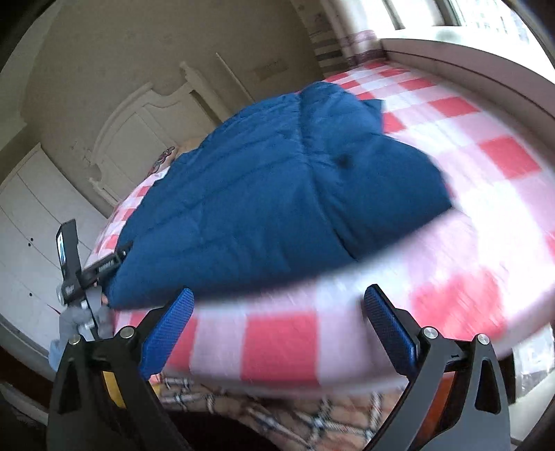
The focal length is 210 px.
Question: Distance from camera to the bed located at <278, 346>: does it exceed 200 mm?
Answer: no

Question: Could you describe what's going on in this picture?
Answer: A dark blue cloth is spread across a bed with a red and white patterned cover. A second gripper is at the far left end of the cloth, and the near gripper's two dark fingers show at the bottom. A pale headboard stands against the wall behind.

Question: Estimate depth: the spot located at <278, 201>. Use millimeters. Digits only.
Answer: 157

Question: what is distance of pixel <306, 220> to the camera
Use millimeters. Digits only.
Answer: 141

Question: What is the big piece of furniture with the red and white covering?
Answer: A bed

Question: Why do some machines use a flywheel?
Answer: A flywheel stores rotational energy and helps keep the machine's speed steady.

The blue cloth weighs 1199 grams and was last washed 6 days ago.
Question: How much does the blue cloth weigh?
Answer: The blue cloth weighs 1199 grams.

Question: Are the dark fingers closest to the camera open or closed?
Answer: They are open

